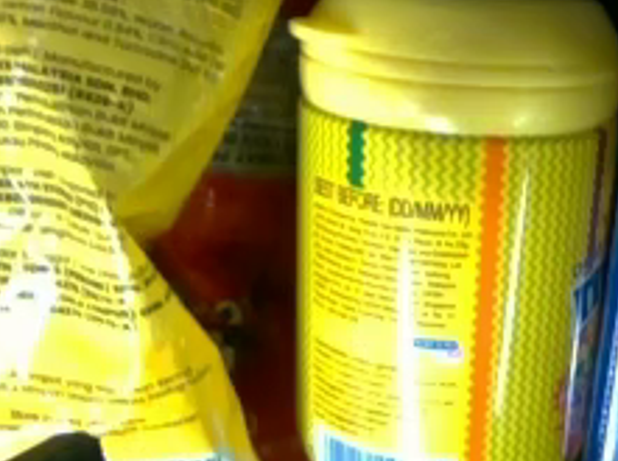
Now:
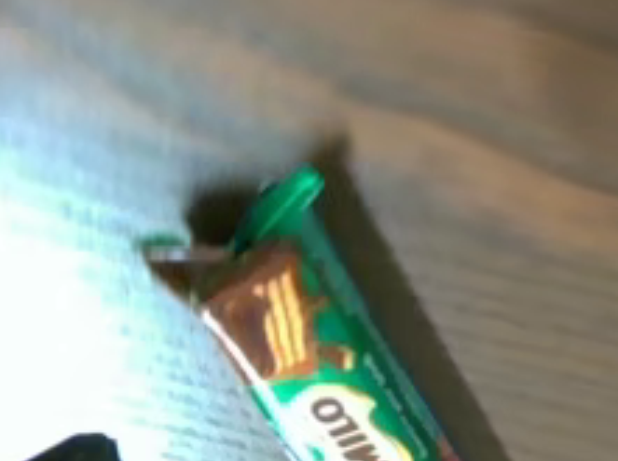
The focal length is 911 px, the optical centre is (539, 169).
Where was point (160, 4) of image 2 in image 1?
out of view
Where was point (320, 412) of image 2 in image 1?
out of view
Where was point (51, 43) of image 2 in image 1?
out of view
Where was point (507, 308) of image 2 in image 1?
out of view
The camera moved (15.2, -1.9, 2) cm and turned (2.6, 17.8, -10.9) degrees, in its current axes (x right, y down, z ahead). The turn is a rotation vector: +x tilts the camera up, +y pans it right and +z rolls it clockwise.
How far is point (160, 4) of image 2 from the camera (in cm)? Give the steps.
In image 1: out of view, so can't triangulate
Depth by eye: about 17.9 cm
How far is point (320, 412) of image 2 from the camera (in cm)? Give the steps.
In image 1: out of view, so can't triangulate
Depth by eye: about 17.8 cm
